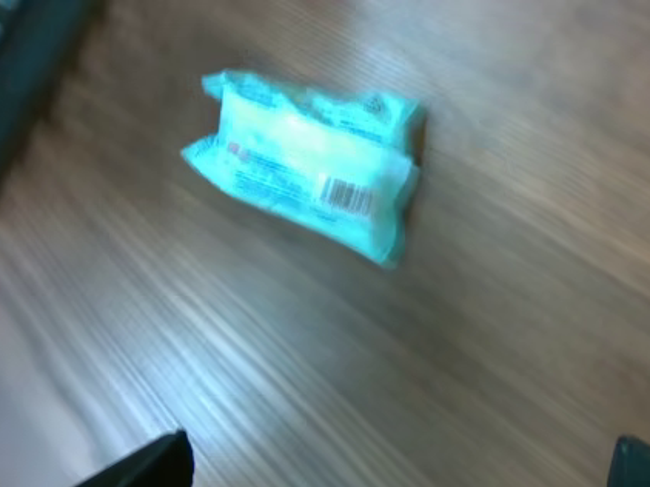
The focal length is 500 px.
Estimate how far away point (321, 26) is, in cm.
29.1
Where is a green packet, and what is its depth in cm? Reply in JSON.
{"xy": [307, 154], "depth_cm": 23.5}
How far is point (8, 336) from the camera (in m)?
0.33
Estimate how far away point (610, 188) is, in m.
0.22
